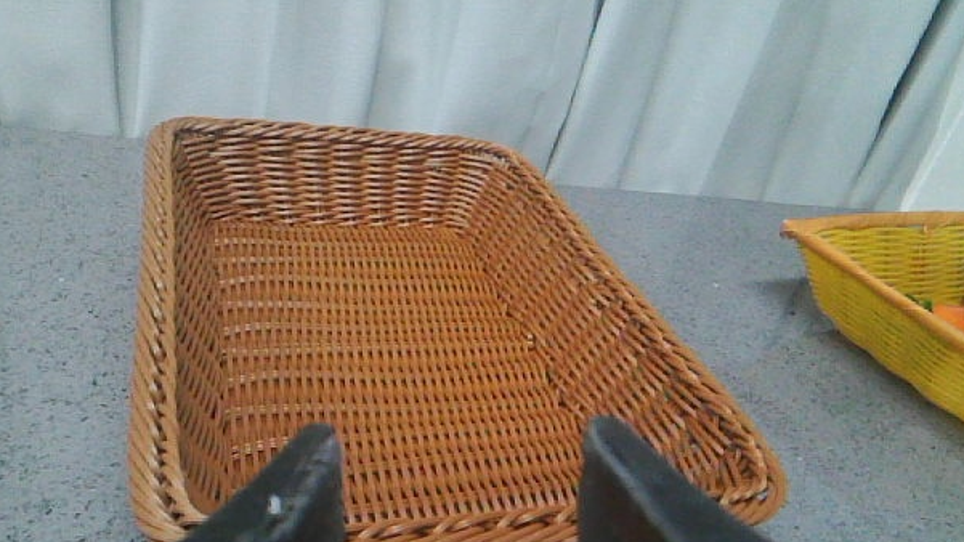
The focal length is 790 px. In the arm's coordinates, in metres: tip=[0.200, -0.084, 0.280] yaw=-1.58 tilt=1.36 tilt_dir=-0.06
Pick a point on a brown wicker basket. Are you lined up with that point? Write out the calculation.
Brown wicker basket: at (427, 539)
Spot straight below the gripper: below the image
Offset right in the image: about 0.018 m
Offset up in the image: about 0.085 m
Image right, in the arm's axes = (cos(yaw), sin(yaw)) = (cos(-1.58), sin(-1.58)) = (-0.009, -1.000)
Image up, in the arm's axes = (-sin(yaw), cos(yaw)) = (1.000, -0.009)
Move = offset right * image right + offset up * image up = 0.018 * (-0.009, -1.000) + 0.085 * (1.000, -0.009) = (0.085, -0.019) m
Goal = tip + move = (0.200, -0.084) + (0.085, -0.019) = (0.285, -0.103) m
Distance to move = sqrt(0.085^2 + (-0.019)^2) = 0.087 m
Lined up (within 0.02 m)? 0.087 >= 0.02, so no
